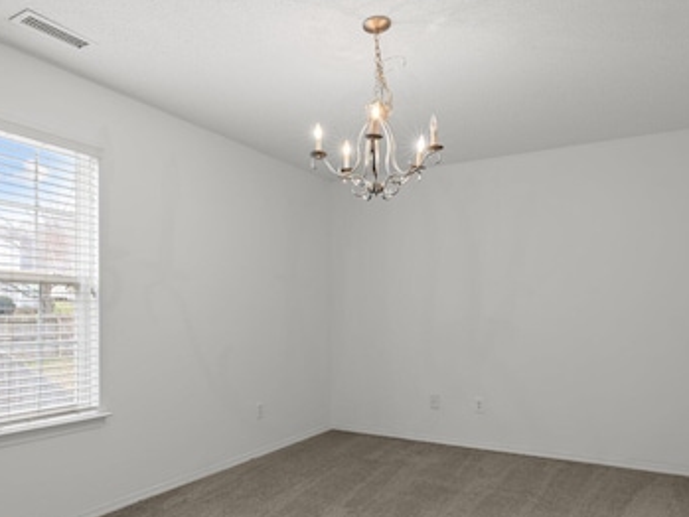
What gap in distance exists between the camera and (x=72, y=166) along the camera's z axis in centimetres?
328

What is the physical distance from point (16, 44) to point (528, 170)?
153 inches

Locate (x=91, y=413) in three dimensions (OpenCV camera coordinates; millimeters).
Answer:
(-1523, 936, 3238)

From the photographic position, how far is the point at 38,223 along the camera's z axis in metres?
3.06

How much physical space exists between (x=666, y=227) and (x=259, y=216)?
10.6 ft

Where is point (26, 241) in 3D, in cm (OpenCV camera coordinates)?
(-174, -8, 300)

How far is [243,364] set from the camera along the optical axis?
4498mm

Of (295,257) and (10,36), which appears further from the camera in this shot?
(295,257)

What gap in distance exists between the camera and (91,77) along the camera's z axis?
3339 millimetres

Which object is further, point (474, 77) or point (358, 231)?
point (358, 231)

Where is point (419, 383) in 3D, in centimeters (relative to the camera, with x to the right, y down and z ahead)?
(70, 121, 530)

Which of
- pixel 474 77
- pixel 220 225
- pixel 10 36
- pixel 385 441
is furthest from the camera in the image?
pixel 385 441

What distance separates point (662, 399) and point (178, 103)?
417 centimetres

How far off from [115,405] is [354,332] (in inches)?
107

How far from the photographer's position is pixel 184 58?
3.09 m

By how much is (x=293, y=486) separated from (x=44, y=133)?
2.74 meters

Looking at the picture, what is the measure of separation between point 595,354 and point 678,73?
2.21 metres

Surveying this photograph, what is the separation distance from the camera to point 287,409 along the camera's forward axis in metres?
5.01

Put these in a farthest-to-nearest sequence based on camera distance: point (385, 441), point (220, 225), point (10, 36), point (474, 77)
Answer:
point (385, 441), point (220, 225), point (474, 77), point (10, 36)

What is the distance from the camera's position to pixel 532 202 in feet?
16.3

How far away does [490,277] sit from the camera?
16.5ft

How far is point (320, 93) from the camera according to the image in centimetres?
359
